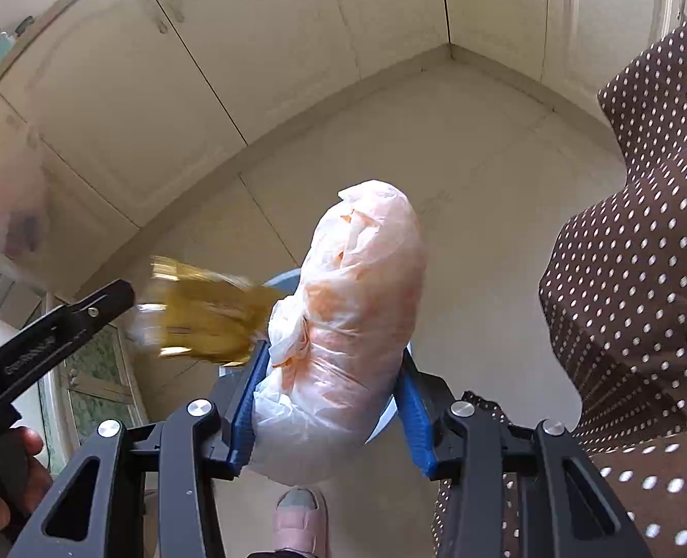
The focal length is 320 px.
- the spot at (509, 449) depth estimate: 0.07 m.
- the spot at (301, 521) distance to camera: 0.44 m.
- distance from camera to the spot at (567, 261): 0.21 m.
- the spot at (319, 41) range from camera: 0.71 m.
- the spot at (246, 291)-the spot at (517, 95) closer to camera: The spot at (246, 291).
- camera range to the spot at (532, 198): 0.67 m.
